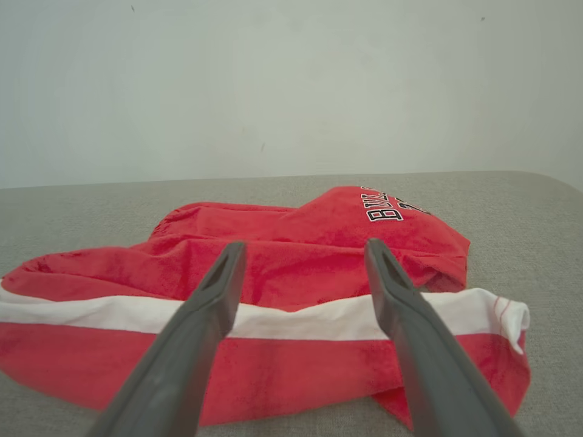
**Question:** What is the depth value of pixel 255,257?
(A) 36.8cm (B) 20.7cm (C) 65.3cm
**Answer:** B

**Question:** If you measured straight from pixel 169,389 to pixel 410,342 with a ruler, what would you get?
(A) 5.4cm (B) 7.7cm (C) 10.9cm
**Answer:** A

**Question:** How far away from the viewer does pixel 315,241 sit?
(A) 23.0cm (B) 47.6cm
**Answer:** A

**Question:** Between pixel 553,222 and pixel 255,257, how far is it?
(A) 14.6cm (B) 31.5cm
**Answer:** B

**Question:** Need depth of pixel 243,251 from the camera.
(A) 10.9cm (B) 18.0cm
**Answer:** A

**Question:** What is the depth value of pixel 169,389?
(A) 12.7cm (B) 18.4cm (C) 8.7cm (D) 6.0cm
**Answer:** D

